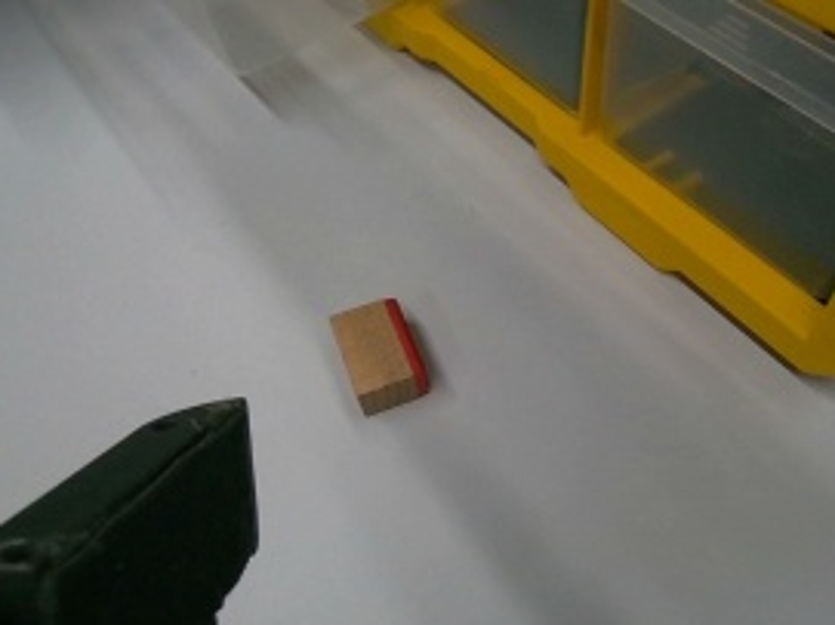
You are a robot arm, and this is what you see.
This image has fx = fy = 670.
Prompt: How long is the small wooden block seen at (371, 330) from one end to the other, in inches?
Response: 1.5 in

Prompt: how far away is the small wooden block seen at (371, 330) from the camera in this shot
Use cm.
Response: 22.9 cm

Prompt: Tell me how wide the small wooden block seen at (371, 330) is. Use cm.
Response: 2.4 cm

